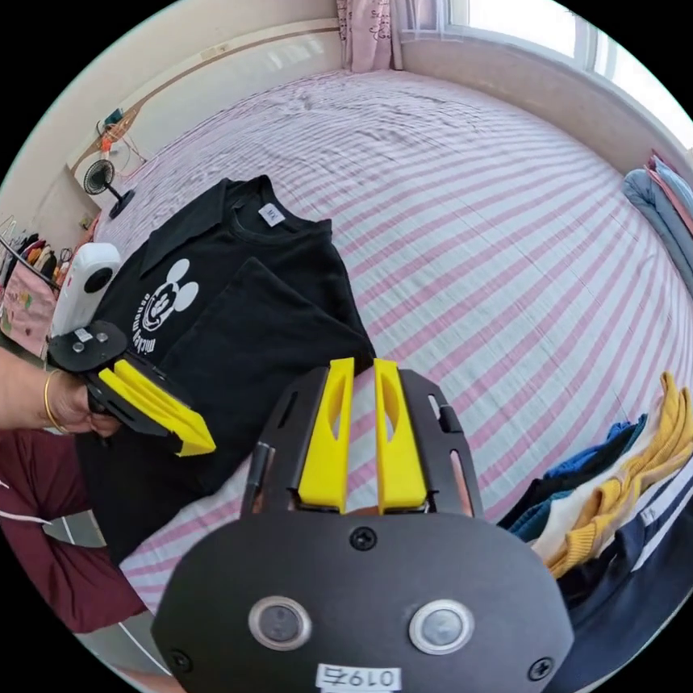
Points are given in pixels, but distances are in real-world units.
Estimate the distance that separates the spot at pixel <235, 440> and the spot at pixel <173, 375>. Tell me briefly.

10.8 cm

From where this photo was taken, how far away is the spot at pixel <332, 452>? Tell me briefly.

Depth: 6.9 cm.

From the spot at pixel <332, 452>, how far is the spot at pixel <361, 478>? Answer in a sentence.

It comes to 9.8 cm.

Camera distance of the spot at pixel <235, 440>? Answer in a sentence.

The spot at pixel <235, 440> sits about 16.4 cm away.

From the camera, how far is the spot at pixel <217, 196>? Tell me briefly.

Estimated at 31.2 cm.

What's the camera depth reading for the spot at pixel <480, 284>? Answer in a sentence.

It's roughly 18.0 cm from the lens.

